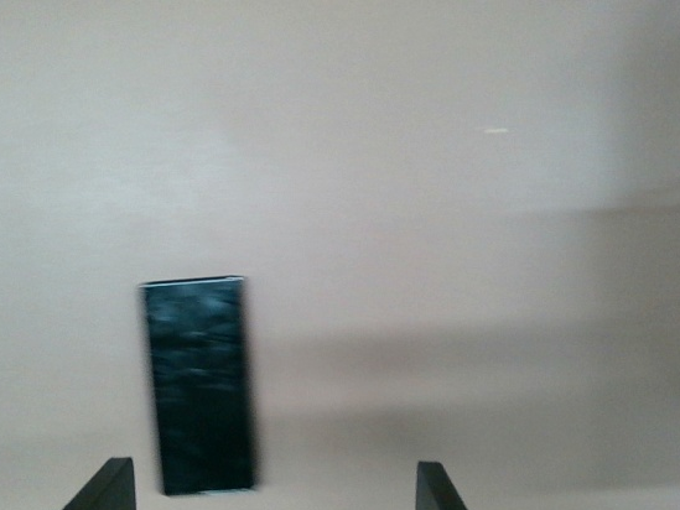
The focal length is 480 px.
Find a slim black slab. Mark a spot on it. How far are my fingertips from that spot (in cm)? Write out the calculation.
Where the fingertips would meet: pixel (280, 473), depth ≈ 16.4 cm
Slim black slab: pixel (193, 315), depth ≈ 34.8 cm
Ahead = object depth - fingertip depth = 34.8 - 16.4 = 18.4 cm
Right of the fingertips ≈ -7.5 cm
Down from the fingertips ≈ -4.8 cm
Total distance = sqrt(ahead^2 + right^2 + down^2) = sqrt(18.4^2 + (-7.5)^2 + (-4.8)^2) = 20.4 cm
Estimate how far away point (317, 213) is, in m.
0.345
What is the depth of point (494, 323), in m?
0.355
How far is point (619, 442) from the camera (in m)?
0.365
